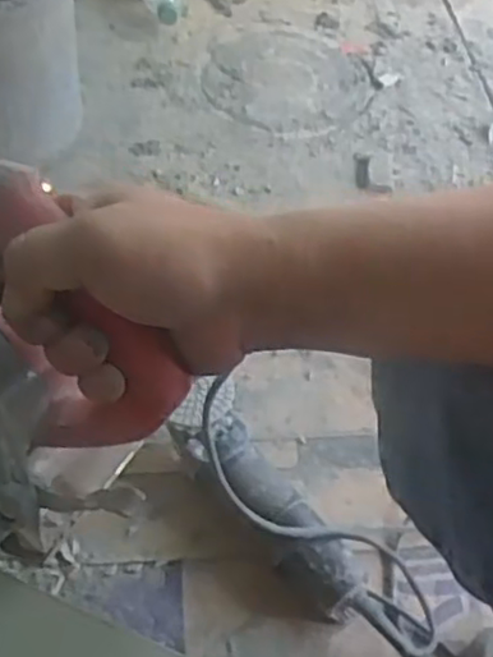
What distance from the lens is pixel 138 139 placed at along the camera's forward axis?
110.4 cm

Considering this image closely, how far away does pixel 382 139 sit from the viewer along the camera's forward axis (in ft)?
3.73

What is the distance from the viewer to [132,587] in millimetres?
735

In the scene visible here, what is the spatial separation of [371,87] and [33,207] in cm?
95.3

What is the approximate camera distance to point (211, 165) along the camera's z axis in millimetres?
1071

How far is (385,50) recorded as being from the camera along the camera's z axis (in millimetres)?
1252

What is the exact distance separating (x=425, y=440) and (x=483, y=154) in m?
0.79

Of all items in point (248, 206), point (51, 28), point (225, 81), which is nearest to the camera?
point (51, 28)

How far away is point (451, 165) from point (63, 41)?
1.773 feet

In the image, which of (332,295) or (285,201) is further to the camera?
(285,201)

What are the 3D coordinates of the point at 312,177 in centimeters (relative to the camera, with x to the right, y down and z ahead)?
(8.9, -20.4, 108.5)

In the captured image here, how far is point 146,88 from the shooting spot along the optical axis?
116.4 centimetres

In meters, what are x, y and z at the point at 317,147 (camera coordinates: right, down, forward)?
(0.098, -0.250, 1.117)

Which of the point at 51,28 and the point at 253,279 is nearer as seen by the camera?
the point at 253,279

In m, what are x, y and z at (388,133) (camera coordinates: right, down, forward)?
(0.202, -0.276, 1.144)

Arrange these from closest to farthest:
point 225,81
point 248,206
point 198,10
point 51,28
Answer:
1. point 51,28
2. point 248,206
3. point 225,81
4. point 198,10

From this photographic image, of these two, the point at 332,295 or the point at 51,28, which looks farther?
the point at 51,28

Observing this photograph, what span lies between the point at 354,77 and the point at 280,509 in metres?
0.74

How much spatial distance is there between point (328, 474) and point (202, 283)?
1.704 ft

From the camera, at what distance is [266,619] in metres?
0.72

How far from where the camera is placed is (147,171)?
1060 mm

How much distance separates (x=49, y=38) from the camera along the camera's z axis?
877mm

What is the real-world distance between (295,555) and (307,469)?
0.13m
